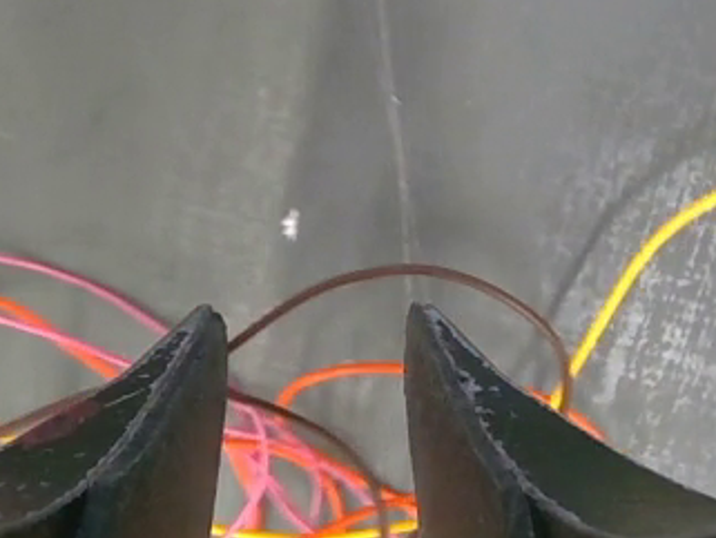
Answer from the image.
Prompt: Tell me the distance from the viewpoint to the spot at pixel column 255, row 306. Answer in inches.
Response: 7.6

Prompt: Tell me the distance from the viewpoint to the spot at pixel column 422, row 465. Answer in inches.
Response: 4.8

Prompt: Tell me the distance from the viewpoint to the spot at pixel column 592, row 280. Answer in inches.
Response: 7.1

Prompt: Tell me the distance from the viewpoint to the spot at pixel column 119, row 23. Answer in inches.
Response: 6.9

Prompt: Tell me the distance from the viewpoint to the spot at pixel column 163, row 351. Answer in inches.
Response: 4.7

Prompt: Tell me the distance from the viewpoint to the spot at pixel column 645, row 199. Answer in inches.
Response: 6.9

